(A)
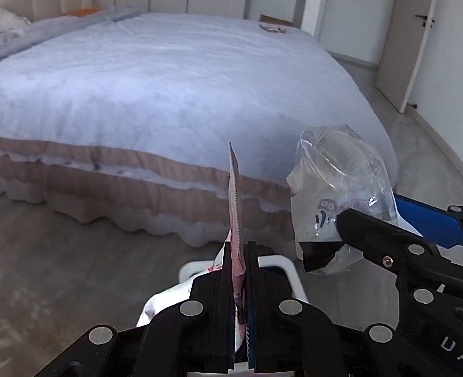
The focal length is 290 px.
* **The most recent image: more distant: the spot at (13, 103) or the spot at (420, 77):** the spot at (420, 77)
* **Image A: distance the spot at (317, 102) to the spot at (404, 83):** 222.4 cm
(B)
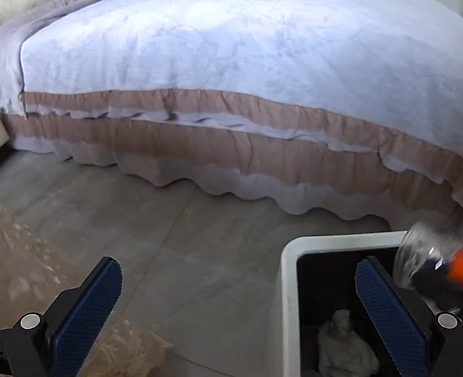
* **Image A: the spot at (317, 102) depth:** 62.7 cm
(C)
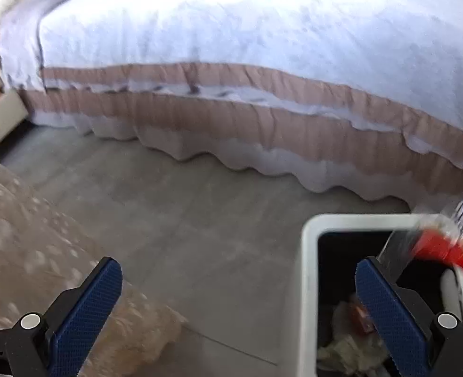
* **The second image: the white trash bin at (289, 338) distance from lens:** 24.3 cm
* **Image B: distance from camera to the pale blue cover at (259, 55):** 44.5 cm
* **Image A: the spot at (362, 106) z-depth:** 66.9 cm
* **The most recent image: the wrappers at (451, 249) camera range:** 12.7 cm
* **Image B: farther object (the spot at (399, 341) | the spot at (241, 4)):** the spot at (241, 4)
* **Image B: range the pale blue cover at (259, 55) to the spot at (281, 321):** 39.6 cm
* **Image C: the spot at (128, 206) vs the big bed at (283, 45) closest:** the big bed at (283, 45)
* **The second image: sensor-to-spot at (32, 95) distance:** 75.1 cm
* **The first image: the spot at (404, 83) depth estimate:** 219.3 cm
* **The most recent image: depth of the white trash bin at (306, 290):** 26.2 cm
